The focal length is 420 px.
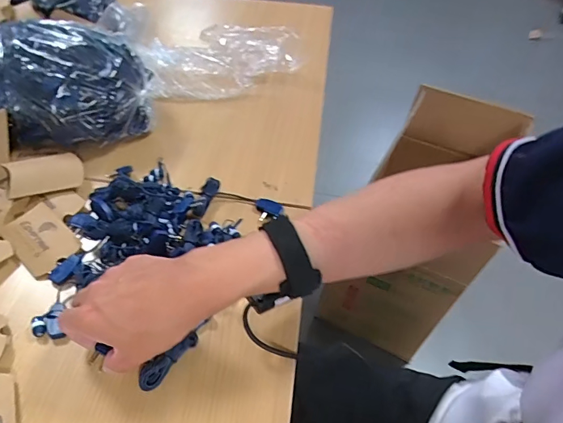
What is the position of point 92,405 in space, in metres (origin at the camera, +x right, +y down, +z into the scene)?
(-0.161, 0.164, 0.336)

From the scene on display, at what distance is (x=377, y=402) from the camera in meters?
0.524

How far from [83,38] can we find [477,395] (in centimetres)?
63.0

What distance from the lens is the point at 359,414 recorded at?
512mm

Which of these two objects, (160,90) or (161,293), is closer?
(161,293)

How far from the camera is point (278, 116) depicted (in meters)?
0.720

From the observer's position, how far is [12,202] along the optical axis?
467mm

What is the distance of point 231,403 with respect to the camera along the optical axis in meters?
0.351

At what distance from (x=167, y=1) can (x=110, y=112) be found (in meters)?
0.613

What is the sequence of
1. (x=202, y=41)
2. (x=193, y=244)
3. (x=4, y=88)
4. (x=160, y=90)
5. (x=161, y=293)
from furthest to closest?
(x=202, y=41)
(x=160, y=90)
(x=4, y=88)
(x=193, y=244)
(x=161, y=293)

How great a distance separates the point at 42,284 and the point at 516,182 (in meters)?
0.440

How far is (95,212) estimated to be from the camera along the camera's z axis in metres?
0.465

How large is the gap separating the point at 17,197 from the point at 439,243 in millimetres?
460

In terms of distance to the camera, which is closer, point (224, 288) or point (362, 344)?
point (224, 288)

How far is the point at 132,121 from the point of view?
56.5 centimetres

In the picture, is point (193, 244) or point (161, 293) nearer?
point (161, 293)

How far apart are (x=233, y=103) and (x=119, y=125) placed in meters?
0.194

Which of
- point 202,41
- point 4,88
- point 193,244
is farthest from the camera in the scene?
point 202,41

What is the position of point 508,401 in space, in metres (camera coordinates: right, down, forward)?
(0.239, 0.202, 0.448)

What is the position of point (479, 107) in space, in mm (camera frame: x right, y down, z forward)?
(532, -278, 1172)

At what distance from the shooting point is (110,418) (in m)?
0.331

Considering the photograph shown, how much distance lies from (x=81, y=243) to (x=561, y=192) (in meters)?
0.440

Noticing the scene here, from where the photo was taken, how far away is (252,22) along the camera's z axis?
104.2cm
